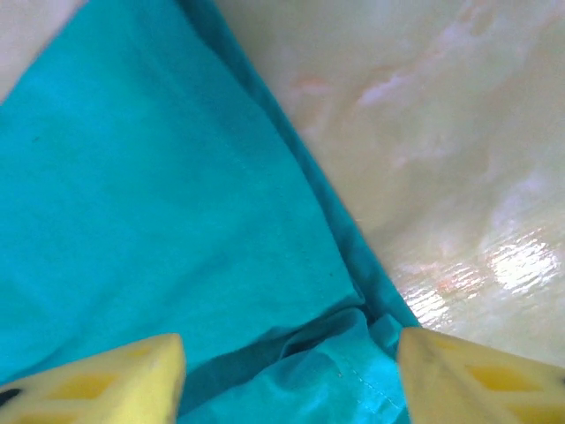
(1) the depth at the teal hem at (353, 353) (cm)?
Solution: That's 11 centimeters.
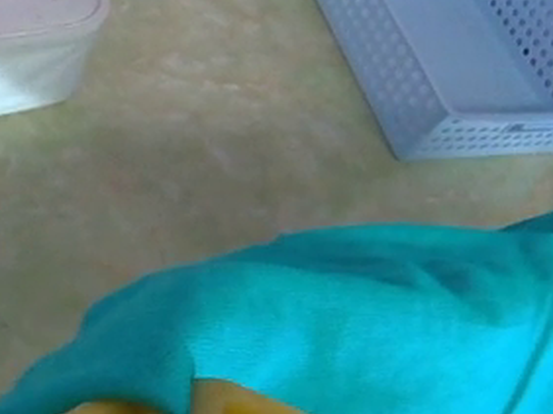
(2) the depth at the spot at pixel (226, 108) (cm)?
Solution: That's 65 centimeters.
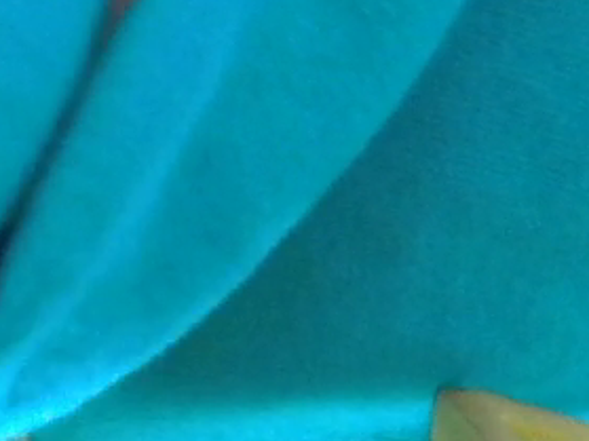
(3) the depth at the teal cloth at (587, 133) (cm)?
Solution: That's 9 centimeters.
